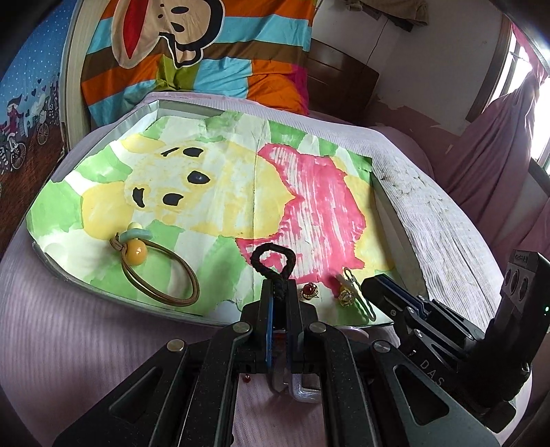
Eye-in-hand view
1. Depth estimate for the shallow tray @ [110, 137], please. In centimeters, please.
14.5 cm
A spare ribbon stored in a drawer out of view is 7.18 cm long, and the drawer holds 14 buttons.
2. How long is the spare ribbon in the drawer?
7.18 cm
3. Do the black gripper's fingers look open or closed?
The gripper's fingers look closed.
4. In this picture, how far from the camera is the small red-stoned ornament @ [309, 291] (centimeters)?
15.5 cm
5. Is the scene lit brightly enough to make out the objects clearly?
Yes, it is well lit
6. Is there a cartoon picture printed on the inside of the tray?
Yes, there is
